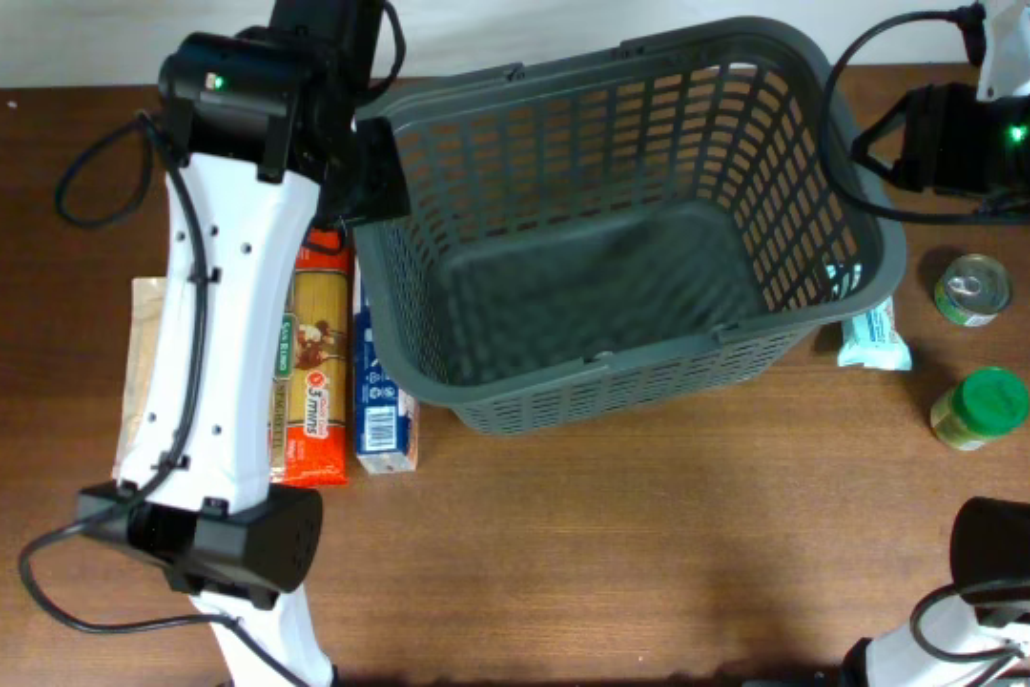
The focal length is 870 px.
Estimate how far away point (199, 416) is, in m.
0.433
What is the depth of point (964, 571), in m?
0.514
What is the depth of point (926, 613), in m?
0.608
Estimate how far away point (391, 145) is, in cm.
61.3
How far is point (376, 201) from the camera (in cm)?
61.0
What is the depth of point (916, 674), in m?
0.613
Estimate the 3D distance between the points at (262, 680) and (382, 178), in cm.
36.0
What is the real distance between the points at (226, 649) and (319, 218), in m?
0.299
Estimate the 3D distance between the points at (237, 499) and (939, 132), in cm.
46.6
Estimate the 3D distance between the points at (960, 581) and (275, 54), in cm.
48.2
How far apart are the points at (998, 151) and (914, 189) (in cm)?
5.9
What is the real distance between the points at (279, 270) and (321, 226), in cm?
16.5
